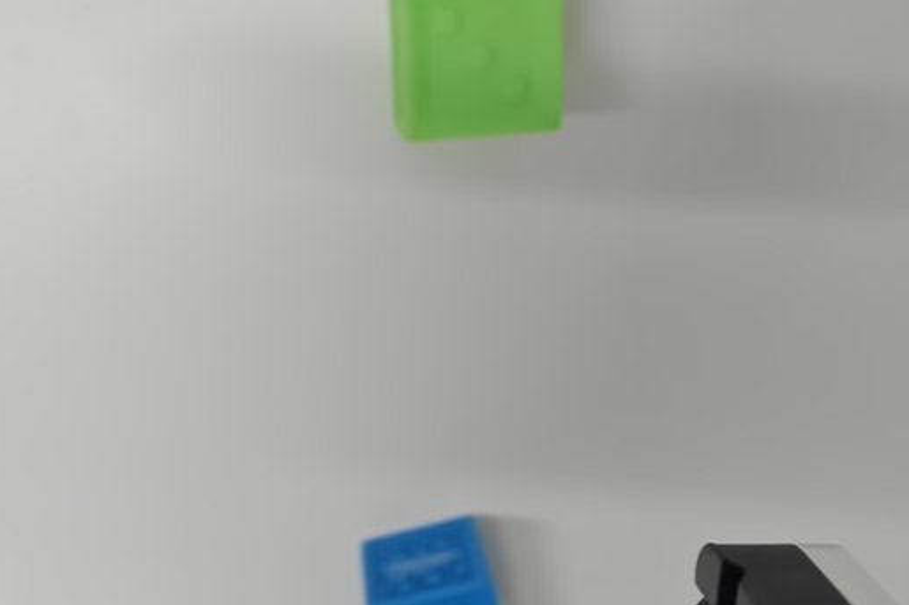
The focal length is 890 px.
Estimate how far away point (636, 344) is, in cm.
38.8
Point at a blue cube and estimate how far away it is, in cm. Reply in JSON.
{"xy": [433, 602], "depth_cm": 36.3}
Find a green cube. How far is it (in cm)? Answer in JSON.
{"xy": [475, 32], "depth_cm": 30.3}
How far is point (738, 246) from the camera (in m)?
0.376
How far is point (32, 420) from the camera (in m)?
0.392
